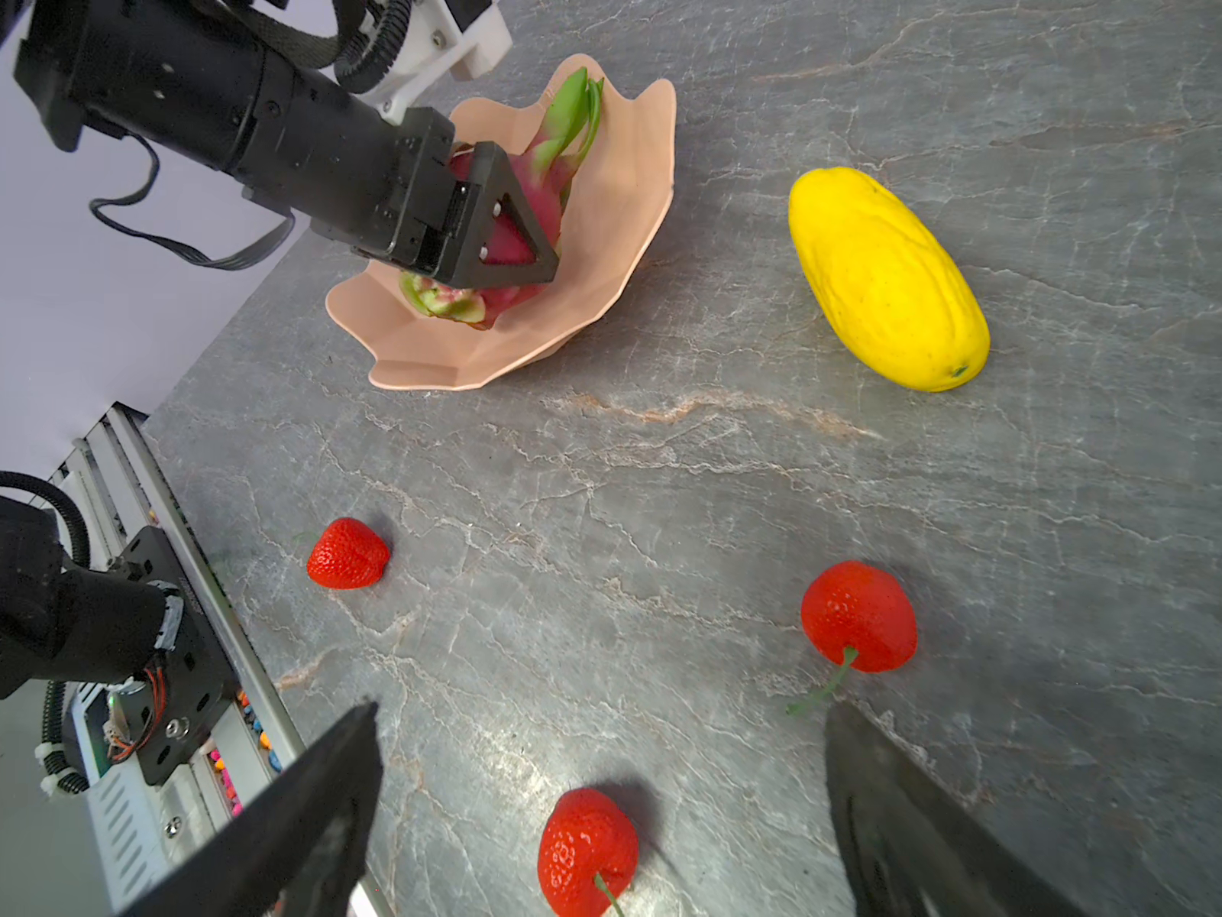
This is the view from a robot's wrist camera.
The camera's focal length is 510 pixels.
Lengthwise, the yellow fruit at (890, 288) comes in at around 11.8 centimetres.
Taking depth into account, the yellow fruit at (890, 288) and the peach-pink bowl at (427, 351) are 27.1 centimetres apart.
